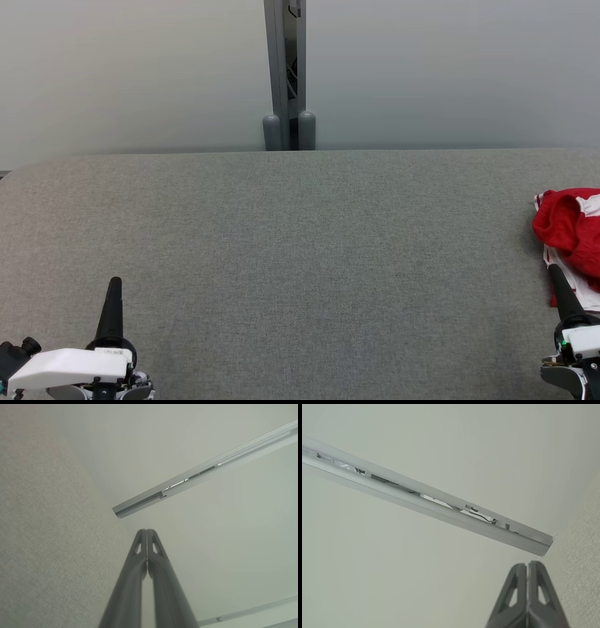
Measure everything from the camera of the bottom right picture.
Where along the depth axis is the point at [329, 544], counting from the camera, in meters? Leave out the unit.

0.864

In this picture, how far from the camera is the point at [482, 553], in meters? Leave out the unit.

0.788

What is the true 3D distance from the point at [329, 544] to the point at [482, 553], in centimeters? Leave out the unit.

42.5

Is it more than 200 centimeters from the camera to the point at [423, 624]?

No.

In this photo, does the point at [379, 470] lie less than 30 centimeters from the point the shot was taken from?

No.

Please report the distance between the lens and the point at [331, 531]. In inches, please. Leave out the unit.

33.2

